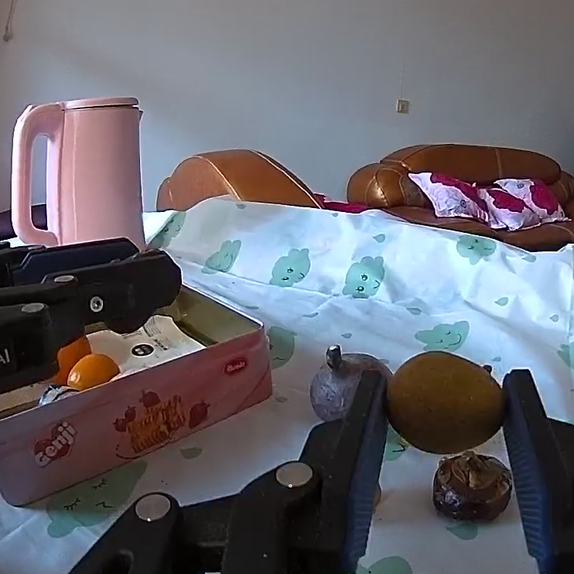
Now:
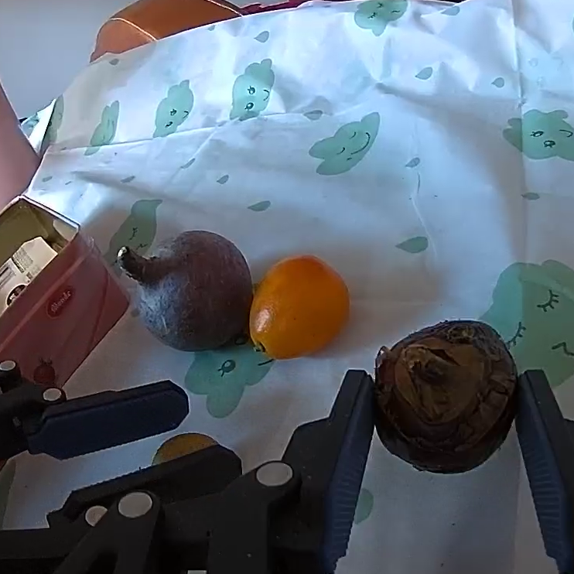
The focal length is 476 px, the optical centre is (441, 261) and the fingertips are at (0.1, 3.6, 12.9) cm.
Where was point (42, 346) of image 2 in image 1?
[206, 391]
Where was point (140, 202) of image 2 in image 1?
[275, 327]
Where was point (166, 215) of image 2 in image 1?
[303, 344]
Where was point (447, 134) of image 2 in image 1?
[522, 345]
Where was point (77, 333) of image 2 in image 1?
[234, 395]
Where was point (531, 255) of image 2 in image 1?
out of view
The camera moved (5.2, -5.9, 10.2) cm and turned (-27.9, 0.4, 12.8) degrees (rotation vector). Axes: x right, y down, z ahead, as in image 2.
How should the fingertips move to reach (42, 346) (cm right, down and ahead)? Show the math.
Match in image 1: (206, 391)
Lens distortion: too large to triangulate
Depth ≈ 15.9 cm
Right of the camera ≈ -18.5 cm
Down from the camera ≈ 3.9 cm
Offset = (right, down, depth) − fingertips = (-18.5, 3.9, 15.9) − (0.1, 3.6, 12.9) = (-18.6, 0.3, 3.0) cm
Would closing now pinch that exact spot? no
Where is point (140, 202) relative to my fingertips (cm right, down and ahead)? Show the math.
Match in image 1: (275, 327)
Lens distortion: too large to triangulate
Depth ≈ 26.4 cm
Right of the camera ≈ -19.7 cm
Down from the camera ≈ -3.9 cm
Offset = (right, down, depth) − fingertips = (-19.7, -3.9, 26.4) − (0.1, 3.6, 12.9) = (-19.8, -7.5, 13.5) cm
Would closing now pinch that exact spot? no
